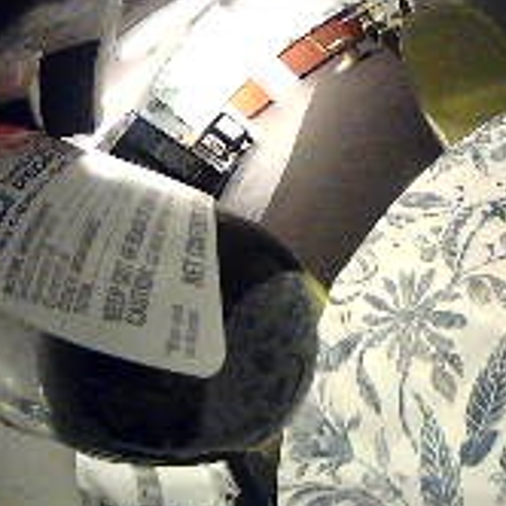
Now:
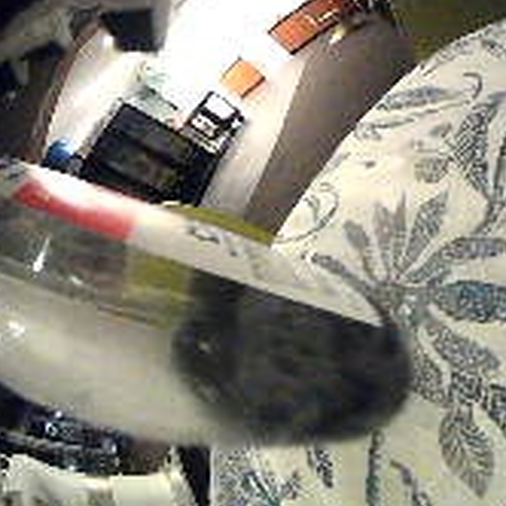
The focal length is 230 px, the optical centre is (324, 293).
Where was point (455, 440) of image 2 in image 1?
[438, 377]
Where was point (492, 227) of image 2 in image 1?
[454, 286]
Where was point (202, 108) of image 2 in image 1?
[213, 127]
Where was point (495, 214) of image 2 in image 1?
[456, 280]
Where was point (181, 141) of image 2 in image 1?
[191, 158]
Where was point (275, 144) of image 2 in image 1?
[284, 169]
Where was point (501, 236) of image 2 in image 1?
[458, 291]
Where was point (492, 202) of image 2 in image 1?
[455, 274]
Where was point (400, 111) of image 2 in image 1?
[414, 209]
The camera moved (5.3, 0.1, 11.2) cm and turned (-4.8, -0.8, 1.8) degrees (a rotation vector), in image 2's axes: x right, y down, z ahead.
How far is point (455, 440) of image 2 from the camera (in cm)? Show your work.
Match in image 1: (438, 377)
Lens distortion: too large to triangulate
Depth ≈ 6.6 cm
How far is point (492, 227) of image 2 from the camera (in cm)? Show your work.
Match in image 1: (454, 286)
Lens distortion: too large to triangulate
Depth ≈ 7.7 cm
